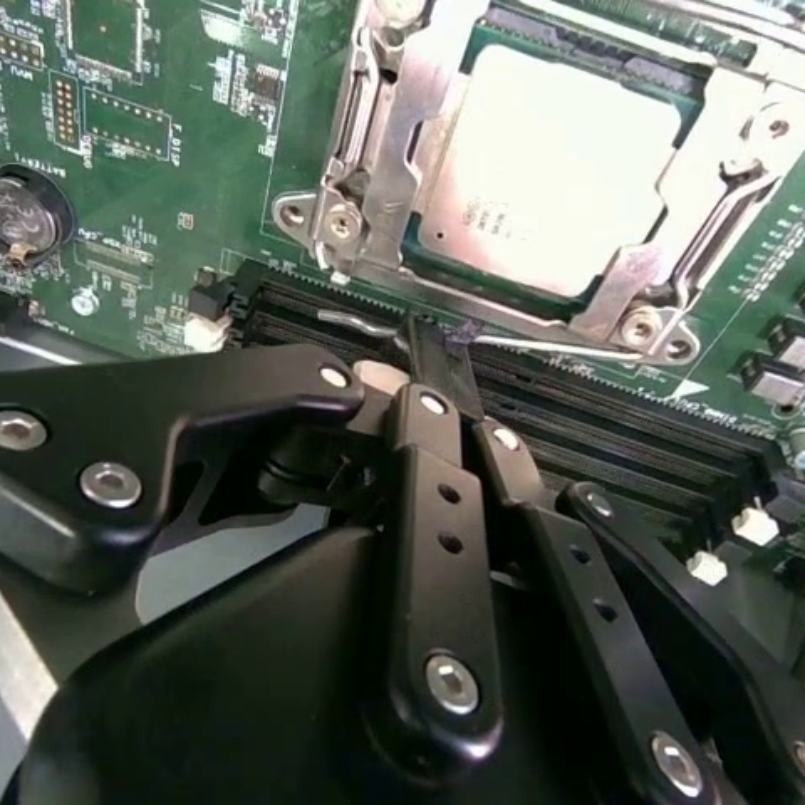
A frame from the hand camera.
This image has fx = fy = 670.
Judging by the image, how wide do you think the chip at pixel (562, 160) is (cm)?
4.3 cm
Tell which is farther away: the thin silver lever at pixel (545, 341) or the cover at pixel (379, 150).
The more distant is the thin silver lever.
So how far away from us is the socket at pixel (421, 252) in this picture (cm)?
14.7 cm, roughly.
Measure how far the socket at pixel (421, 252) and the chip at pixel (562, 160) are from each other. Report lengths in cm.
My estimate is 3.6 cm.
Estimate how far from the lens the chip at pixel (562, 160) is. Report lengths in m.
0.124 m.
